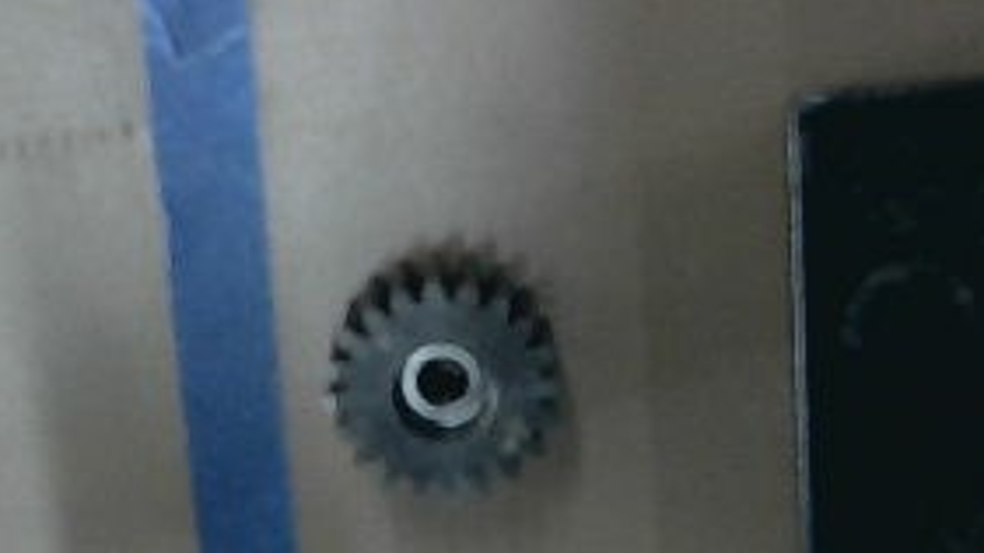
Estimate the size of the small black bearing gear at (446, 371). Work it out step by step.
Real size: about 2.3 cm
Edge pixels: (446, 253), (446, 488)
Size in the image = 488 - 253 = 235 px
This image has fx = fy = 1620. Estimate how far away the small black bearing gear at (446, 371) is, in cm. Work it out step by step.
Depth = focal length * real size / size in the image = 1620 * 2.3 / 235 = 15.9 cm
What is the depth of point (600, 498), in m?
0.163
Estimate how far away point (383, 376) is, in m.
0.148
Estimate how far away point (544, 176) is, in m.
0.153
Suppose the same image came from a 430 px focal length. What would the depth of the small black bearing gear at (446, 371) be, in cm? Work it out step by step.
Depth = focal length * real size / size in the image = 430 * 2.3 / 235 = 4.2 cm
